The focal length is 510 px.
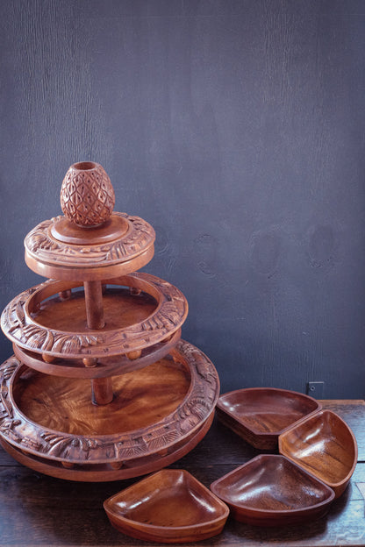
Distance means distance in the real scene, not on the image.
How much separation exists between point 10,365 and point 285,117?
1.08 meters

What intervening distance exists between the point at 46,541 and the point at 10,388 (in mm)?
376

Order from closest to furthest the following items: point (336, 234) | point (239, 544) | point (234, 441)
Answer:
point (239, 544) → point (234, 441) → point (336, 234)

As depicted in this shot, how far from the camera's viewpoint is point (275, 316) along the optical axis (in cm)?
182

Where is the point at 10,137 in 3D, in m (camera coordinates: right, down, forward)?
(-0.51, -0.41, 1.53)

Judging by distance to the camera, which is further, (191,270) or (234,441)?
(191,270)

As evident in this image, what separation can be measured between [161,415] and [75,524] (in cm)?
31

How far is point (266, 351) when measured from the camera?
188cm

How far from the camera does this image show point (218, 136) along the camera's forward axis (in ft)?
5.11

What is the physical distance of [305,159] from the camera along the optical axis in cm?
160

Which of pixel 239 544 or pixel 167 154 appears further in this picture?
pixel 167 154

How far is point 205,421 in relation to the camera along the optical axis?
1.30 metres

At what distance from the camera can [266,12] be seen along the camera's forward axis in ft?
4.73

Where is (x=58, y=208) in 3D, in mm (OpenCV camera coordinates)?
(-393, -207, 1622)

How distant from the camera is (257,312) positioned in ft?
5.94

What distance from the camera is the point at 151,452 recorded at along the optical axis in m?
1.17

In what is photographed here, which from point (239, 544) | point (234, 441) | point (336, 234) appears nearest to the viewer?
point (239, 544)

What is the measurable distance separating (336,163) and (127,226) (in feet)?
2.50

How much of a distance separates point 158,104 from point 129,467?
1.00 meters

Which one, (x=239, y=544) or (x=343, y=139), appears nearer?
(x=239, y=544)

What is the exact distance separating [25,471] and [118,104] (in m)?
1.04

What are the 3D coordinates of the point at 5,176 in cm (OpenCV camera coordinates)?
(-55, -30, 158)

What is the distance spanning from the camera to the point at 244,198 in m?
1.64
